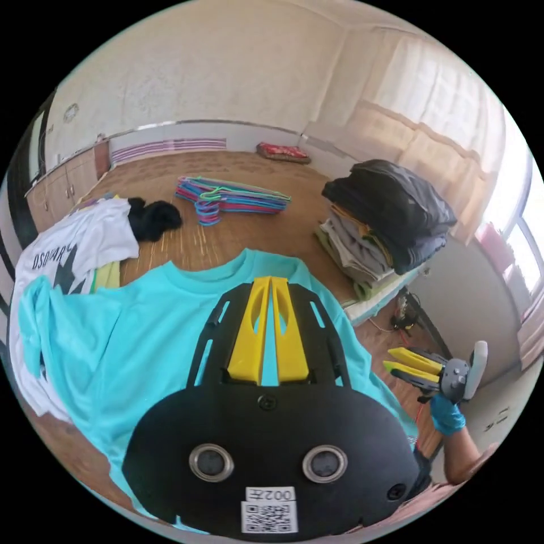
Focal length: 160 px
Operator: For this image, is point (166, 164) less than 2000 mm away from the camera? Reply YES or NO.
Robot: YES
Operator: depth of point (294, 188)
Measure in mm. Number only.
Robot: 1086
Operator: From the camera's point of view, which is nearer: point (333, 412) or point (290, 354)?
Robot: point (333, 412)
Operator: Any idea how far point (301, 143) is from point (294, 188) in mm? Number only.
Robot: 1777
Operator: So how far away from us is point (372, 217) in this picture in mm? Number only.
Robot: 381
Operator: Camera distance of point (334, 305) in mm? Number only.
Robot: 397
